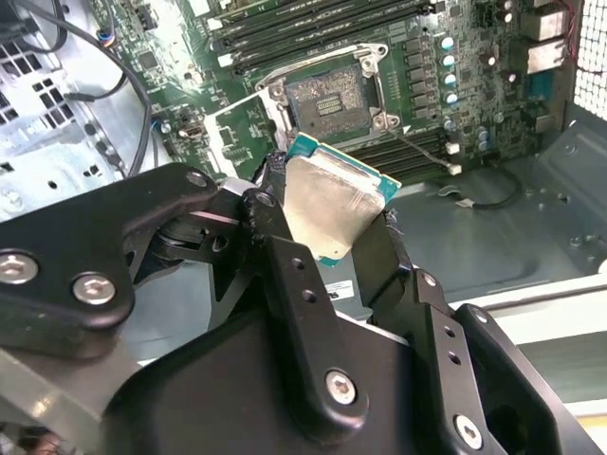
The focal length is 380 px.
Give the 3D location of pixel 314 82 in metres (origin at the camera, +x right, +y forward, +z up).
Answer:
(0.010, 0.285, 0.109)

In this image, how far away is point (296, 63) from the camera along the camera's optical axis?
278mm

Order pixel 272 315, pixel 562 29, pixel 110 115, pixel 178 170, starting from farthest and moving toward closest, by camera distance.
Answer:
pixel 110 115 > pixel 562 29 > pixel 178 170 > pixel 272 315

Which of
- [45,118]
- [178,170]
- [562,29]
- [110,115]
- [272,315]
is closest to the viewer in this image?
[272,315]

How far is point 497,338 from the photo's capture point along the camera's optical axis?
0.10 meters

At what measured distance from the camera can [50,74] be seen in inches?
11.61

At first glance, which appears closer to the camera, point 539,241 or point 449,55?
point 539,241

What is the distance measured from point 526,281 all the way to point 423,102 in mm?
150

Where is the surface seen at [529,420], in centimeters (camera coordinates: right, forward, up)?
(5.2, 8.5, -4.5)

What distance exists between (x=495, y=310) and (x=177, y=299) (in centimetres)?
23.5

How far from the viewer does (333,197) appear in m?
0.14

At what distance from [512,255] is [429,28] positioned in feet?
0.55

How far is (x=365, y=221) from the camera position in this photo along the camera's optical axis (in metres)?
0.15

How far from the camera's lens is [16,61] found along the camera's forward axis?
10.53 inches

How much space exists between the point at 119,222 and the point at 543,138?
13.00 inches

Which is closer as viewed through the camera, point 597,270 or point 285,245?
point 285,245

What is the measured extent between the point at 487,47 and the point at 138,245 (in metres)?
0.29

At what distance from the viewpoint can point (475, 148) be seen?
0.32 meters

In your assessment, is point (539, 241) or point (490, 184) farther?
point (490, 184)

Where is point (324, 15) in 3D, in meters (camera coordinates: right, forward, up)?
(0.016, 0.260, 0.147)

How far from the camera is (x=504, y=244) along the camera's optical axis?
0.836 ft

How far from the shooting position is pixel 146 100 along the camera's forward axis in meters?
0.28

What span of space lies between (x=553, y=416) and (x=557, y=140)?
23.9cm
